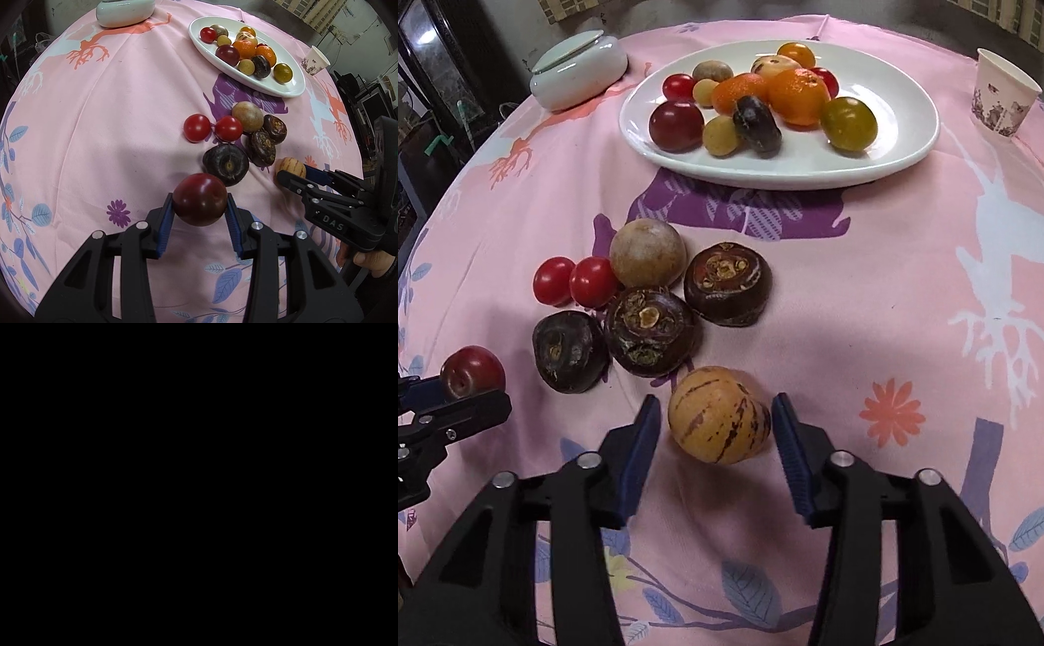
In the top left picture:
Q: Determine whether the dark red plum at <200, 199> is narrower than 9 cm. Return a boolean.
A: true
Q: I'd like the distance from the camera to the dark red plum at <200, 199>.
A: about 9.6 cm
